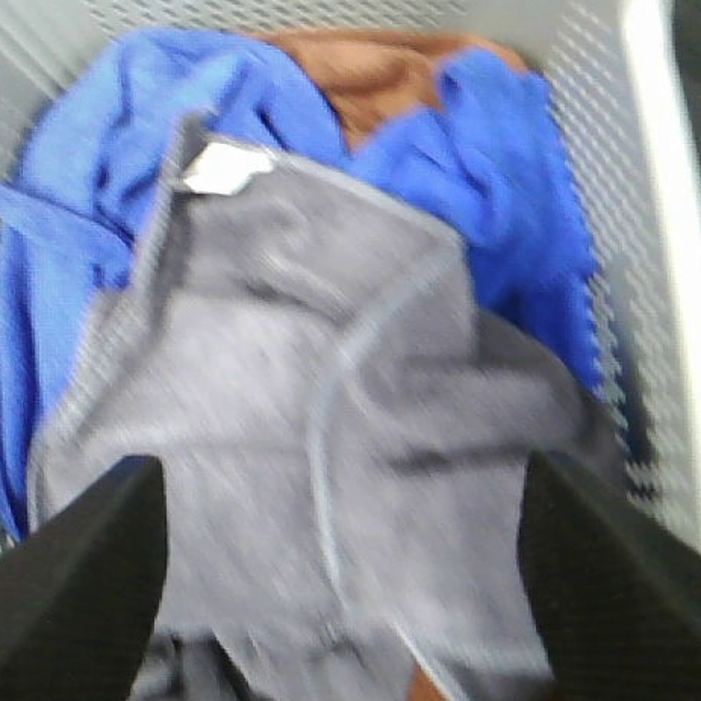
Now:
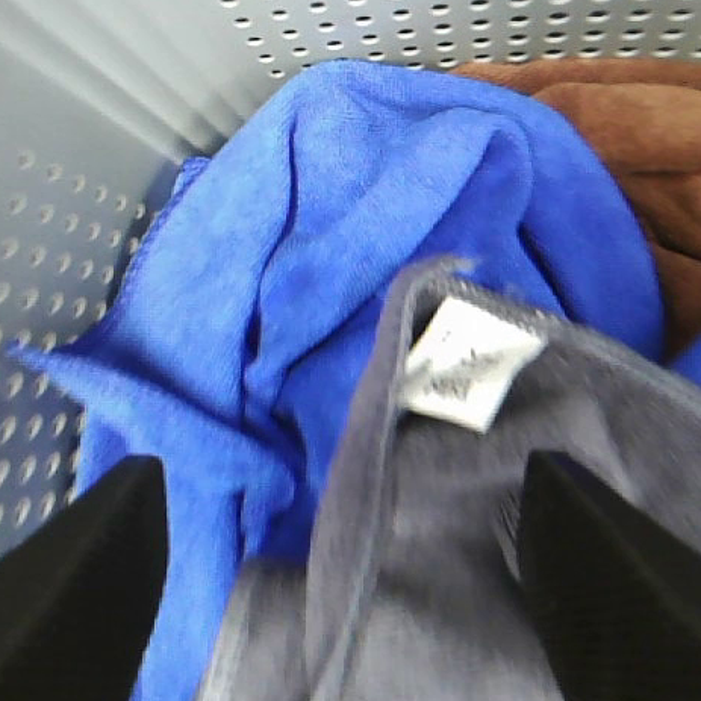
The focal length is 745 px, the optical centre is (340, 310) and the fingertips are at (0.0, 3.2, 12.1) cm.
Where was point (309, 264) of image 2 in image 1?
[137, 136]
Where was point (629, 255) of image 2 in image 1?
[324, 125]
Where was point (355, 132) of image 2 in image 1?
[162, 65]
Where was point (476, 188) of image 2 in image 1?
[232, 90]
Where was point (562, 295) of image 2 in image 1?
[285, 146]
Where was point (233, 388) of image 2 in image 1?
[91, 202]
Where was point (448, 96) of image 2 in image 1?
[218, 44]
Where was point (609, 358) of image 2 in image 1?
[302, 167]
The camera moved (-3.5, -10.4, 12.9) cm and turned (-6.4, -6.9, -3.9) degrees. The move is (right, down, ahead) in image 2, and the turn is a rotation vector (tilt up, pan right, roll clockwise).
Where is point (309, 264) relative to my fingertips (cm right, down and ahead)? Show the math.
In image 1: (137, 136)
Lens distortion: small
Corrected for the turn = (137, 136) rotated by (6.4, 6.9, 3.9) degrees = (241, 40)
Shift in y = 40 - 264 = -224 px
Pixels from centre = 40 - 310 = -270 px
Depth = (focal length · move down - pixels from centre · move ahead) / shift = (745 · (-10.4) - (-270) · 12.9) / (-224) = (-7748 - (-3483)) / (-224) = -4265 / (-224) = 19.0 cm
Right of the camera = (x - centre x) · depth / focal length = (309 - 340) · 19.0 / 745 = -0.8 cm
Down from the camera = (y - centre y) · depth / focal length = (264 - 310) · 19.0 / 745 = -1.2 cm
From the fingertips = (right, down, depth) - fingertips = (-0.8, -1.2, 19.0) - (0.0, 3.2, 12.1) = (-0.8, -4.4, 6.9) cm
If I closed now, would that point be between the fingertips? no
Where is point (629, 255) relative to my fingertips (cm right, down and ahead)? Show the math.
In image 1: (324, 125)
Lens distortion: small
Corrected for the turn = (324, 125) rotated by (6.4, 6.9, 3.9) degrees = (431, 35)
Shift in y = 35 - 255 = -220 px
Pixels from centre = 35 - 310 = -275 px
Depth = (focal length · move down - pixels from centre · move ahead) / shift = (745 · (-10.4) - (-275) · 12.9) / (-220) = (-7748 - (-3547.5)) / (-220) = -4200.5 / (-220) = 19.1 cm
Right of the camera = (x - centre x) · depth / focal length = (629 - 340) · 19.1 / 745 = 7.4 cm
Down from the camera = (y - centre y) · depth / focal length = (255 - 310) · 19.1 / 745 = -1.4 cm
From the fingertips = (right, down, depth) - fingertips = (7.4, -1.4, 19.1) - (0.0, 3.2, 12.1) = (7.4, -4.6, 7.0) cm
If I closed now, would that point be between the fingertips? no
